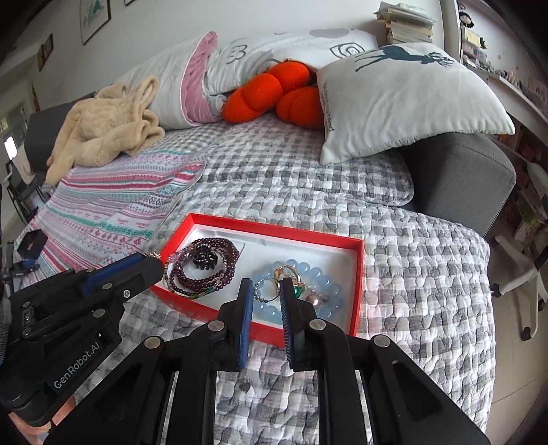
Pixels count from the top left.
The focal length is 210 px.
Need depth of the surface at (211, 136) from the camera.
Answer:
67.7 cm
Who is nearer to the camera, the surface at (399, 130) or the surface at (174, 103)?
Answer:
The surface at (399, 130)
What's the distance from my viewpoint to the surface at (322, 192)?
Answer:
31.7 cm
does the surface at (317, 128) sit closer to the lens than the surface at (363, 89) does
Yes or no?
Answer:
No
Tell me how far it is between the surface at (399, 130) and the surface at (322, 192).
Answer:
17.2 cm
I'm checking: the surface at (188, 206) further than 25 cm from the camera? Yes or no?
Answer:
Yes
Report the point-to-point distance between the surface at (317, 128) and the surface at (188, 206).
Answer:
40.5 cm
